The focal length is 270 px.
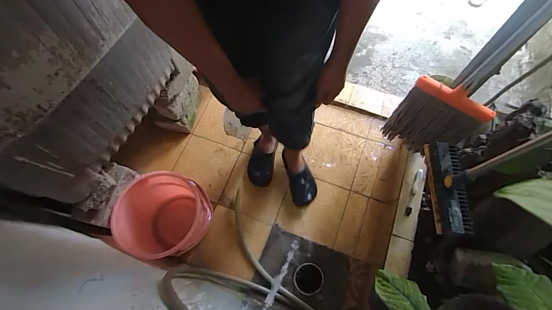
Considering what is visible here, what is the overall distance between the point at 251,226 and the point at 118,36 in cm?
74.5

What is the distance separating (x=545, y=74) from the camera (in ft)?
4.047

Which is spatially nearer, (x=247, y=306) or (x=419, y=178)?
(x=247, y=306)

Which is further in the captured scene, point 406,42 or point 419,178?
point 406,42

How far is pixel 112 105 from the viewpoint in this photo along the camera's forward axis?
2.297 ft

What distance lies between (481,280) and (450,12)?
147.6cm

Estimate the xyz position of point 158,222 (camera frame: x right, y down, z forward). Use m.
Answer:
(-0.453, 0.260, 1.038)

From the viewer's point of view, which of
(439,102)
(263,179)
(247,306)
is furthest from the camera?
(263,179)

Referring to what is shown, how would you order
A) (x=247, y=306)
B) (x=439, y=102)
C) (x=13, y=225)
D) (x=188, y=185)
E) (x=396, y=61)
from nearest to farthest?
1. (x=13, y=225)
2. (x=439, y=102)
3. (x=247, y=306)
4. (x=188, y=185)
5. (x=396, y=61)

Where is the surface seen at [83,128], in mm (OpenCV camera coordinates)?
(-473, -65, 660)

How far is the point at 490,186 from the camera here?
0.799m

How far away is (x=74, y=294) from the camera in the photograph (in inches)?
16.36

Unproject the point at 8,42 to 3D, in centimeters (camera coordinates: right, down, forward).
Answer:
(-45.4, -19.2, 45.5)

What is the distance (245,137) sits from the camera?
1.192 m

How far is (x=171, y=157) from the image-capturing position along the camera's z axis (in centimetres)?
116.1

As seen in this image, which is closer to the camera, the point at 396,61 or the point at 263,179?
the point at 263,179

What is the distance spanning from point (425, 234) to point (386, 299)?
1.830 feet

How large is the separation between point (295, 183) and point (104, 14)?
76.7 cm

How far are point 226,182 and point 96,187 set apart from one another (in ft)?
1.531

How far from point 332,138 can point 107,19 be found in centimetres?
89.0

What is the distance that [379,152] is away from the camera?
45.55 inches

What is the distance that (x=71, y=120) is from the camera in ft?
2.051

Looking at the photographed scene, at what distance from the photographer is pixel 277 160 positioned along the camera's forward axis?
3.751 ft
